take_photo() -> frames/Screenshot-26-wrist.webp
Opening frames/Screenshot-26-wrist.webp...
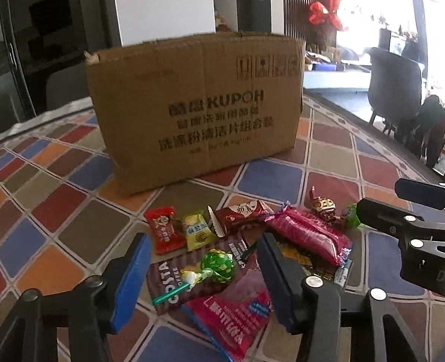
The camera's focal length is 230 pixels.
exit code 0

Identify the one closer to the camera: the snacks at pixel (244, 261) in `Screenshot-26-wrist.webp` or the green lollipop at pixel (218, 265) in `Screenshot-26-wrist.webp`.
The green lollipop
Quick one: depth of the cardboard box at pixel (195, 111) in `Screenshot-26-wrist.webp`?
21.5 cm
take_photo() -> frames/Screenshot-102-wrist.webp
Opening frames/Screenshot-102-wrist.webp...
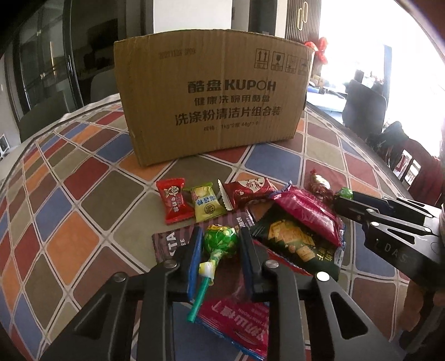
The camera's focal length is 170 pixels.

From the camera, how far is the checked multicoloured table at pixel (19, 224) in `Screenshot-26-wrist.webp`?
20.8 cm
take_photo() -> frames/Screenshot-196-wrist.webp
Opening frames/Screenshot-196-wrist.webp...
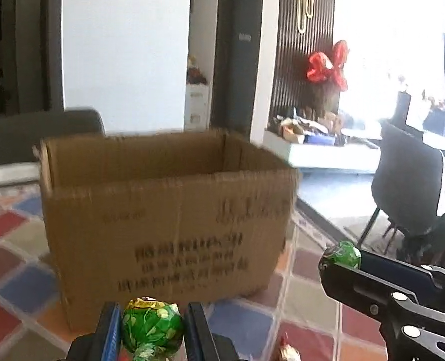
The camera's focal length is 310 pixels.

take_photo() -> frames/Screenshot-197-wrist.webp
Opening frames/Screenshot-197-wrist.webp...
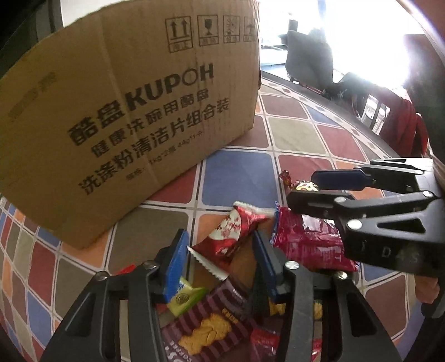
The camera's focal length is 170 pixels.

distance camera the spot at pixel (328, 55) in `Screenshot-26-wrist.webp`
220.7 cm
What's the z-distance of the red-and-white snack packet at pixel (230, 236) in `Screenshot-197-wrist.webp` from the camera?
10.8 cm
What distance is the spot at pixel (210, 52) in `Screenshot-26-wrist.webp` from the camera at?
18.4 cm
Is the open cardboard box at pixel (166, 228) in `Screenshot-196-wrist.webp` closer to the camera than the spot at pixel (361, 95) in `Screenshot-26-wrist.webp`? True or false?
True
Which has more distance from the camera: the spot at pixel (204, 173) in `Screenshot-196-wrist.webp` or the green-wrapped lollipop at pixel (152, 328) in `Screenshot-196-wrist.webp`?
The spot at pixel (204, 173) in `Screenshot-196-wrist.webp`
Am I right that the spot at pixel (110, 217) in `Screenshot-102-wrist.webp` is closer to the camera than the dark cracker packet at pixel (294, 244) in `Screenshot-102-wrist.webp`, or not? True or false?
False
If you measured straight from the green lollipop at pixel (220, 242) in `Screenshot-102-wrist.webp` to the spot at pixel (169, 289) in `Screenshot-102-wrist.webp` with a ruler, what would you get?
5.5 cm
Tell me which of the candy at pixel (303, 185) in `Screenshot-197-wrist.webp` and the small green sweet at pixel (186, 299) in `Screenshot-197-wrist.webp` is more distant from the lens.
The candy
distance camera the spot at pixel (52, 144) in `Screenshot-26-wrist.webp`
36.6 cm
